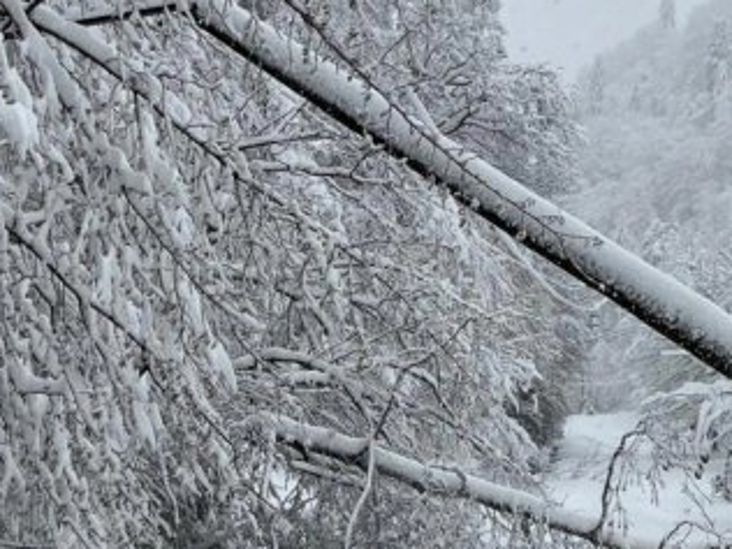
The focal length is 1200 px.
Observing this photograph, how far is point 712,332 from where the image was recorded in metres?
4.69

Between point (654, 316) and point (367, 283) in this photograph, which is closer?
point (654, 316)

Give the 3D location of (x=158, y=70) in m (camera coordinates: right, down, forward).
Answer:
(-0.64, -0.63, 3.72)

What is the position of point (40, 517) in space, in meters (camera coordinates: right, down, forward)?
(-1.16, 0.86, 4.20)

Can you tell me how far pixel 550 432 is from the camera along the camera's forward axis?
24.0 meters

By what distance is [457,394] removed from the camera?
7613 millimetres

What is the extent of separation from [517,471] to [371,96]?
4269mm

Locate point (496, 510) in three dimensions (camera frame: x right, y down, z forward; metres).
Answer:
(0.80, 1.44, 7.25)

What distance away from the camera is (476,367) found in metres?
7.96

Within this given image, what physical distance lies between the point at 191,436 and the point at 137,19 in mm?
1559

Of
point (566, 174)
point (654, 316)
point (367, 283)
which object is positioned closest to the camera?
point (654, 316)

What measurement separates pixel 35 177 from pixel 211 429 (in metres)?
1.10

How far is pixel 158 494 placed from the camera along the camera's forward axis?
6.15m

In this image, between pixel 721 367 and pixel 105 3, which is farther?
pixel 721 367

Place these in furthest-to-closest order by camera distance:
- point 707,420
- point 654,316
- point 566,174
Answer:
1. point 566,174
2. point 707,420
3. point 654,316

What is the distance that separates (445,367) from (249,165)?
3272mm

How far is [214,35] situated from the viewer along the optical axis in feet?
13.7

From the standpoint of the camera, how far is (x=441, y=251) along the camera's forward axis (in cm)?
708

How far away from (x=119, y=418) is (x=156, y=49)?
1375 millimetres

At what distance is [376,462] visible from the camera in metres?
6.67

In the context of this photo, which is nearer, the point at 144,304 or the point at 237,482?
the point at 144,304

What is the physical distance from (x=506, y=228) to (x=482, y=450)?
3467 mm

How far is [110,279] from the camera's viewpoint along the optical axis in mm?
3499
